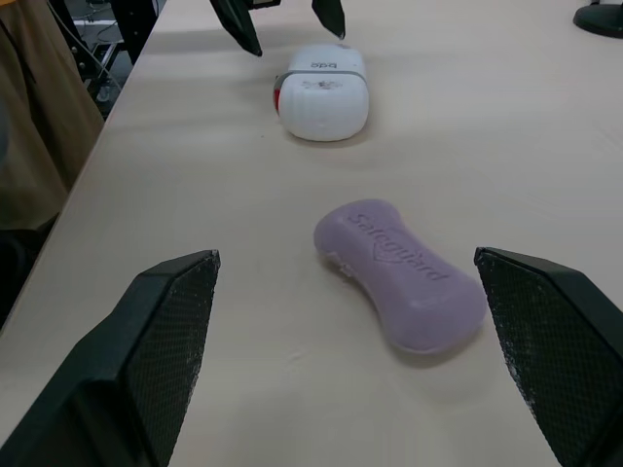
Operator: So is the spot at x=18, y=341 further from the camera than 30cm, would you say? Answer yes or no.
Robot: No
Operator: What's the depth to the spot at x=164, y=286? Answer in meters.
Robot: 0.070
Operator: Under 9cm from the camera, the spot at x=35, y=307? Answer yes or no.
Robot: No
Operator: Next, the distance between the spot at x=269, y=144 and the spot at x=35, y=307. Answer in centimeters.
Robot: 18.3
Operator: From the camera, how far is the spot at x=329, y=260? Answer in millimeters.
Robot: 194
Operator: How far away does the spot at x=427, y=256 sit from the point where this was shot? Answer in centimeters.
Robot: 17.3
